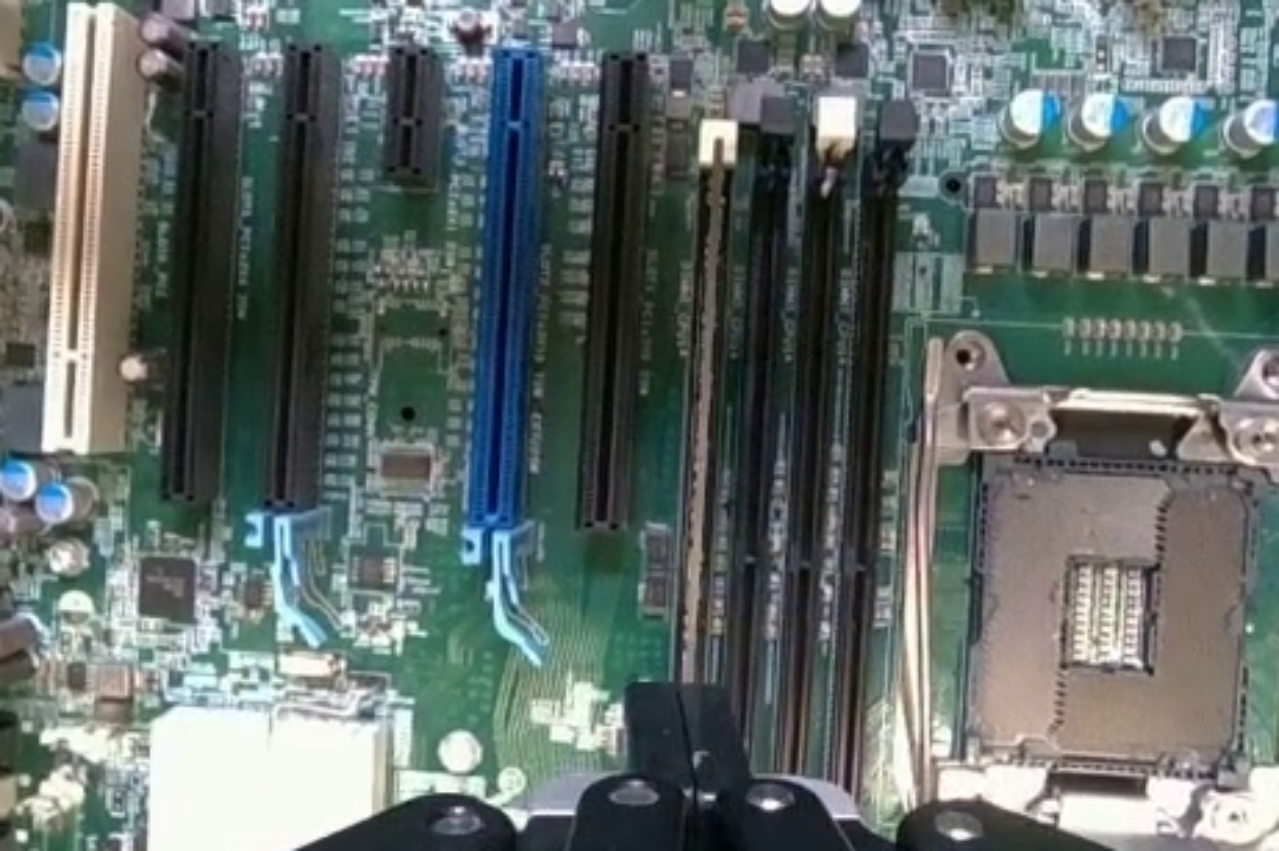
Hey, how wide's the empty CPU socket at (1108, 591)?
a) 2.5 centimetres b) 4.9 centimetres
b
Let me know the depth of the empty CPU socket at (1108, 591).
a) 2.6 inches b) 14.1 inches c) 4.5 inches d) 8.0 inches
d
